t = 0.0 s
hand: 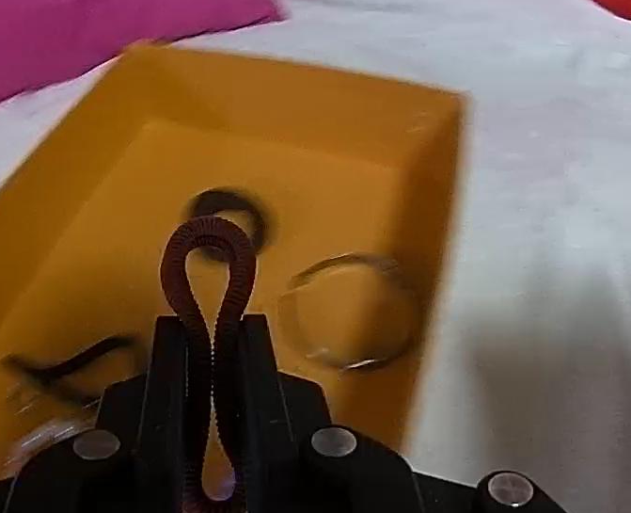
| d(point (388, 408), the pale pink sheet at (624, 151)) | 303 millimetres |
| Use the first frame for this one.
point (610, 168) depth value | 384 millimetres |
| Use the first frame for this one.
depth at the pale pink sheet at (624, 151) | 399 millimetres |
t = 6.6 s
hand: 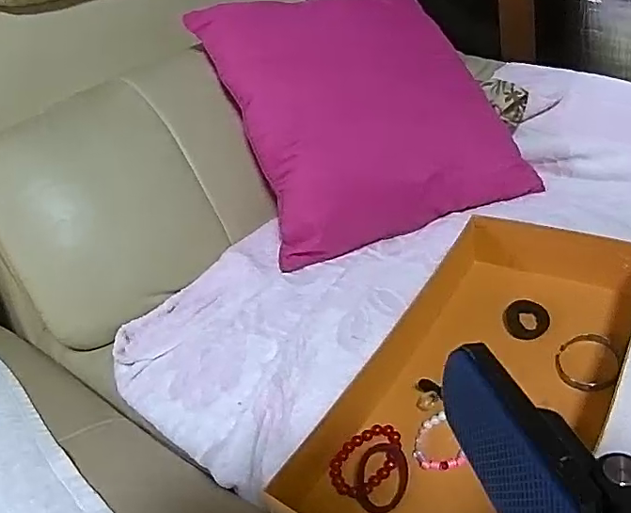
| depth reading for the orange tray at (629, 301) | 518 millimetres |
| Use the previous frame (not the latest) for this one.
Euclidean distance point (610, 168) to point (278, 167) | 247 millimetres |
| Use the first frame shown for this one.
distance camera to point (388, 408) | 231 millimetres |
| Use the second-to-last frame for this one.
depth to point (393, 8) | 577 millimetres |
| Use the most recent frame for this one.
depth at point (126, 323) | 642 millimetres |
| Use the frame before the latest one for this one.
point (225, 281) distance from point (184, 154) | 102 millimetres |
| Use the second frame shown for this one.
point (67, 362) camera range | 686 millimetres |
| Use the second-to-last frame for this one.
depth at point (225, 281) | 277 millimetres |
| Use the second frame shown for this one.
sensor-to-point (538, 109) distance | 866 millimetres |
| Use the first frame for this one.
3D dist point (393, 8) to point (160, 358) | 562 millimetres |
